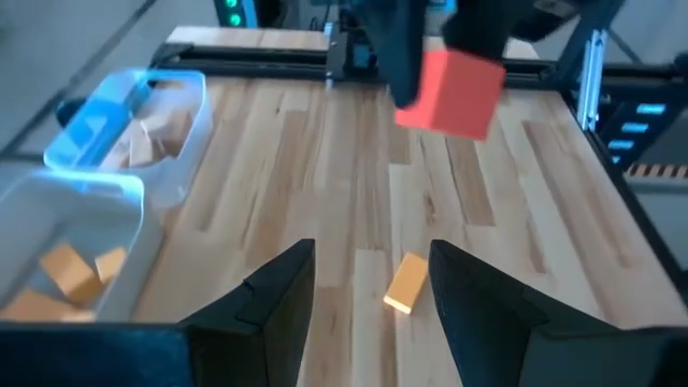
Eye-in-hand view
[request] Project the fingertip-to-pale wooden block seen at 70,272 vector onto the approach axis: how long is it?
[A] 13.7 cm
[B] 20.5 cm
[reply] [B] 20.5 cm
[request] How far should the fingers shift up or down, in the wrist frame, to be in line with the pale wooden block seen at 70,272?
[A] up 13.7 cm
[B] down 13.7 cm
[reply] [B] down 13.7 cm
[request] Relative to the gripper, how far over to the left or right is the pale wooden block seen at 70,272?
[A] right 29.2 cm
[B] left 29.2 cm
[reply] [B] left 29.2 cm
